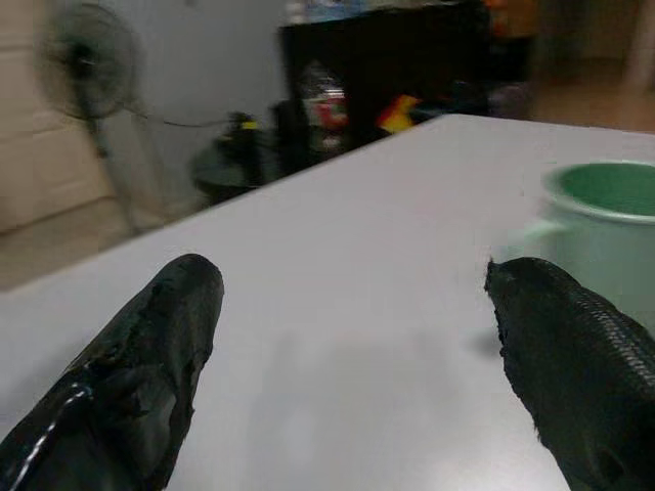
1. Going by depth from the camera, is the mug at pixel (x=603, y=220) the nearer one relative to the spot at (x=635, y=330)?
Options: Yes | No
No
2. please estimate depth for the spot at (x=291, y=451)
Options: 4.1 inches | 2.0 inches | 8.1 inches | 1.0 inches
8.1 inches
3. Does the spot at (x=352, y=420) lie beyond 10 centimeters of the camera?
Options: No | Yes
Yes
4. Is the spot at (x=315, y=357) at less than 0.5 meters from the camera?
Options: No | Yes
Yes
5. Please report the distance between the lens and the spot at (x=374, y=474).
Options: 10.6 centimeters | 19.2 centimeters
19.2 centimeters
